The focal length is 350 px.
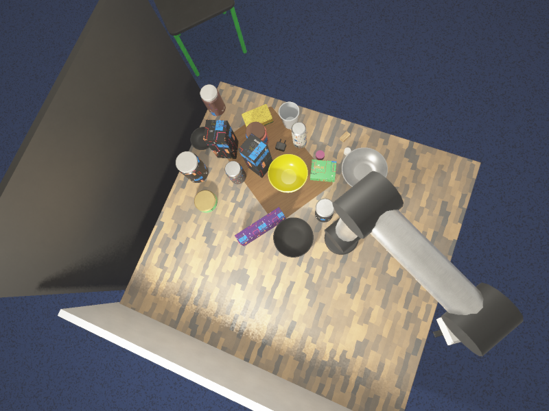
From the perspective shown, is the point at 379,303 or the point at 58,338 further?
the point at 58,338

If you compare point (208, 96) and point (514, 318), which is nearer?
point (514, 318)

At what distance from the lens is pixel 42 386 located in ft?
7.160

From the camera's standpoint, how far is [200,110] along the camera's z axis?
5.659 ft

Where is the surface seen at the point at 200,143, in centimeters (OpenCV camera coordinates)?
(-30.1, -25.1, 140.6)

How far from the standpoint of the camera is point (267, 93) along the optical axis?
243.5 cm

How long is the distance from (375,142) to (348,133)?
10.8cm

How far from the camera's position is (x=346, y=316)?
47.88 inches

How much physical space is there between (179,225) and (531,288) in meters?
2.002

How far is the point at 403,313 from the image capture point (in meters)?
1.199

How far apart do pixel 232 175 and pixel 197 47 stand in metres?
1.739

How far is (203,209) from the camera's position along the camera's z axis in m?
1.314

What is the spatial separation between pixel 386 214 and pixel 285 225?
26.29 inches

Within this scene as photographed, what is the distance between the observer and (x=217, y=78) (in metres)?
2.502

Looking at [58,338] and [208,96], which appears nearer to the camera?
[208,96]

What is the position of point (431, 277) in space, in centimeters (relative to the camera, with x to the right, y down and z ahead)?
(28.7, 13.3, 63.7)

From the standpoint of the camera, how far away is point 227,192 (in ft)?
4.447
